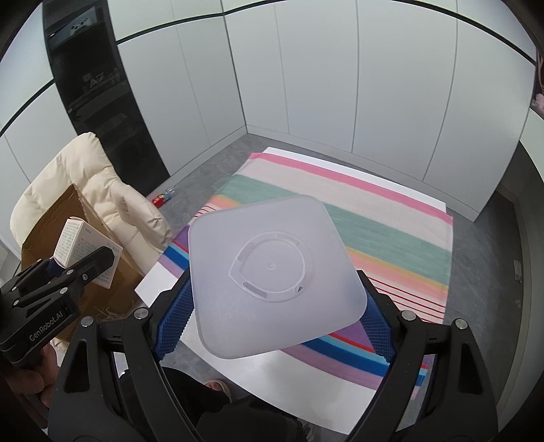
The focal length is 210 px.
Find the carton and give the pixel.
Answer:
(90, 242)

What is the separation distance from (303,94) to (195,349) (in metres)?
1.297

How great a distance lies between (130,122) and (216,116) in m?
0.634

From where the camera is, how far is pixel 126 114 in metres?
0.843

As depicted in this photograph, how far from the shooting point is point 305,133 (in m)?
1.316

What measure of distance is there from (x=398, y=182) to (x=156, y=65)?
1583mm

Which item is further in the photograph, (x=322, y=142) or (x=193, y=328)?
(x=322, y=142)

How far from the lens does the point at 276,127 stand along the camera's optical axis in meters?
1.435

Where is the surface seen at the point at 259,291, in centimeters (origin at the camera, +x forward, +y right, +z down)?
(9.4, -0.6, 3.6)

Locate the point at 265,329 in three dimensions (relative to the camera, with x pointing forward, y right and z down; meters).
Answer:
(0.085, -0.003, 0.052)

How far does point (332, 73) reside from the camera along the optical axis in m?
0.898

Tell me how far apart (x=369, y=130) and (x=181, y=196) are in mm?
1199

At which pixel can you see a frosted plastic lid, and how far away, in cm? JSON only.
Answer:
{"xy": [275, 275], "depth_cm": 9.8}

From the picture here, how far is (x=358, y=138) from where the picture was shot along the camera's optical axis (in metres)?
1.094

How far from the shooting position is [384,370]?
0.722 feet

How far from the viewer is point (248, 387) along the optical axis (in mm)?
236

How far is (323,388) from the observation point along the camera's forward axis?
0.222 m

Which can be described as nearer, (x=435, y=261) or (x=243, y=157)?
(x=435, y=261)

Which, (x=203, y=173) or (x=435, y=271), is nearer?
(x=435, y=271)
